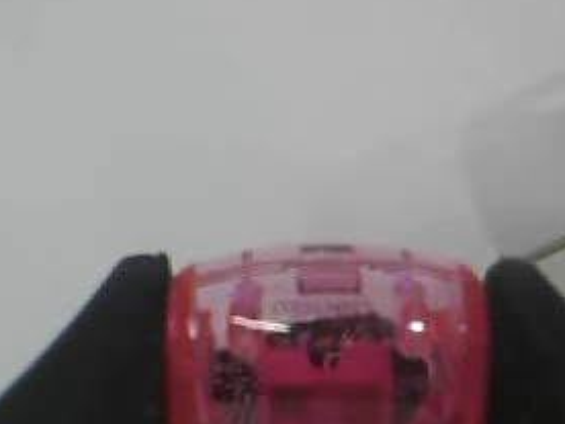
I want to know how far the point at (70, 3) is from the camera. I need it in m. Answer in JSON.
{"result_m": 0.473}
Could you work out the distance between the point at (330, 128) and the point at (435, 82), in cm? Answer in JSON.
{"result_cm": 5.4}
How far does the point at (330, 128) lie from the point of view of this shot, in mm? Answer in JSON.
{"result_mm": 406}
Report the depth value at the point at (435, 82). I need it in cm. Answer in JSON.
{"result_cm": 42.6}
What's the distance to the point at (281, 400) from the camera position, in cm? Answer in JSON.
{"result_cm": 11.3}
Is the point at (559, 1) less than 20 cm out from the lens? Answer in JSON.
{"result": false}
